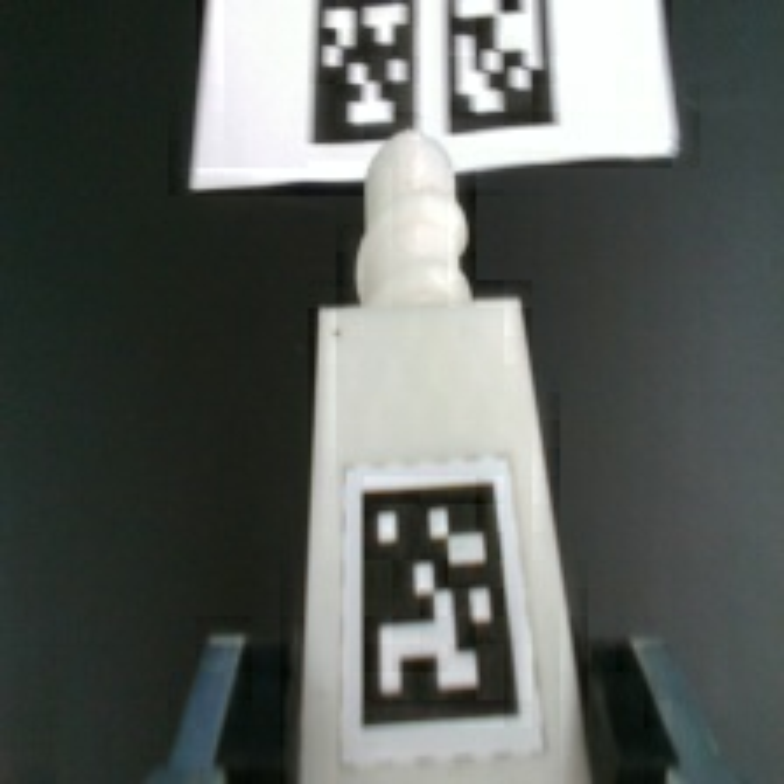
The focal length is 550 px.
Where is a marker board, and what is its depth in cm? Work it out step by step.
Location: (264, 106)
Opposite edges: (197, 96), (673, 96)
Span in pixels = 673 - 197 = 476 px
Actual span ~ 21.5 cm
Depth = focal length * actual span / span in pixels = 550 * 21.5 / 476 = 24.8 cm
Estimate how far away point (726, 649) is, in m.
0.198
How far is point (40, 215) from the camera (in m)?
0.248
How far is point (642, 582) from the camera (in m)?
0.204
